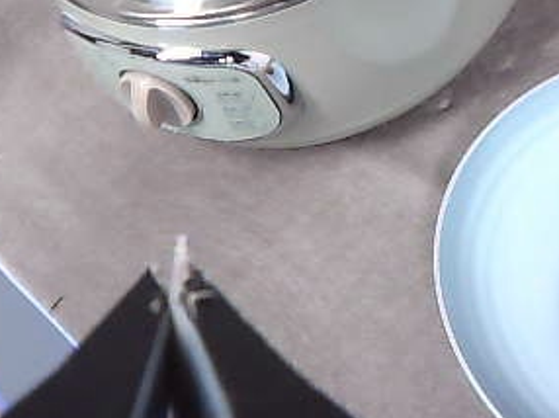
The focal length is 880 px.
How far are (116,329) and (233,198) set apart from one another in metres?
0.361

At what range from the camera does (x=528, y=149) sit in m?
0.420

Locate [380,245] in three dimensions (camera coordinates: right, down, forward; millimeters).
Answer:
(48, 17, 437)

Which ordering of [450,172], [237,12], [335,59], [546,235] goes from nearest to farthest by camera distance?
[237,12] → [335,59] → [546,235] → [450,172]

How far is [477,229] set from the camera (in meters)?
0.414

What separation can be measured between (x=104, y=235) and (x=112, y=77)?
9.7cm

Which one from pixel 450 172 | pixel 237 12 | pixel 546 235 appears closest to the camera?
pixel 237 12

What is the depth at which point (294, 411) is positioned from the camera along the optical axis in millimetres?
92

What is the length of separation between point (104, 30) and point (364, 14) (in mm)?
118

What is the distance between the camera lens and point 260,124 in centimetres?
41.7

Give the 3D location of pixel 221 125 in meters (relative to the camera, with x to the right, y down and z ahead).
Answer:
(-0.028, -0.040, 0.425)

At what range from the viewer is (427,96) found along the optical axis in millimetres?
432

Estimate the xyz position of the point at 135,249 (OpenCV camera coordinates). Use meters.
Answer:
(-0.077, 0.022, 0.471)

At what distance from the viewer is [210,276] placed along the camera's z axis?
455 mm

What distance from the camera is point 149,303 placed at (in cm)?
11.5

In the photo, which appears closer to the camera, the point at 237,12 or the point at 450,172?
the point at 237,12

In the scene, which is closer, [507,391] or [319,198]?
[507,391]

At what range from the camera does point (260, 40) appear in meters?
0.366

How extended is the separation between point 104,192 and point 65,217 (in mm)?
27

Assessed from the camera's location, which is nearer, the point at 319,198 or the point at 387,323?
the point at 387,323

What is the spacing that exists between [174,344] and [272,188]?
35.1 cm

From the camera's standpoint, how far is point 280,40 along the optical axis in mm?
366

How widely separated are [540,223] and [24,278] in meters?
0.267
